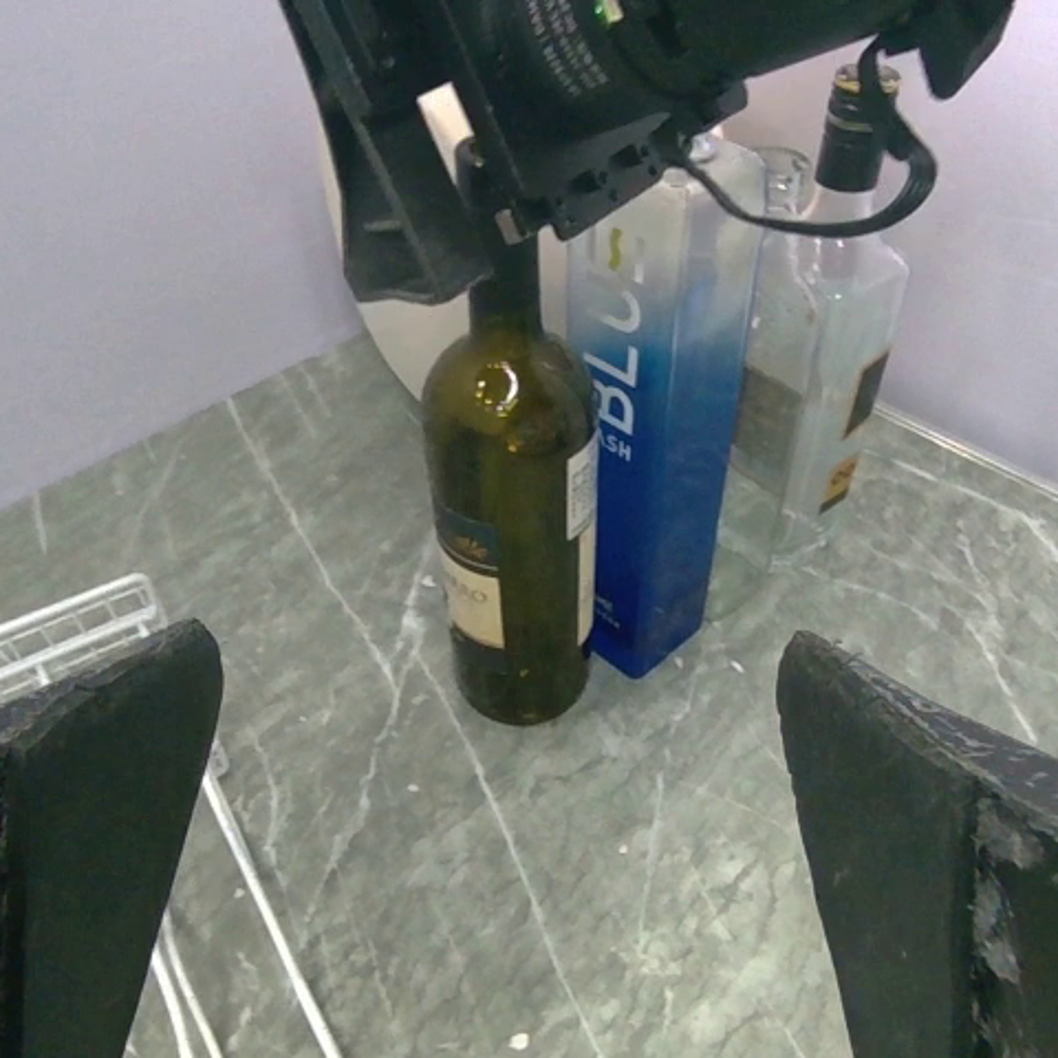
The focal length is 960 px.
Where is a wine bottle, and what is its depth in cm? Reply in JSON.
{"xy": [508, 521], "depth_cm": 39.7}
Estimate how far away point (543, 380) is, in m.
0.37
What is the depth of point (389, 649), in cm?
54.1
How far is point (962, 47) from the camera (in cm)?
20.3
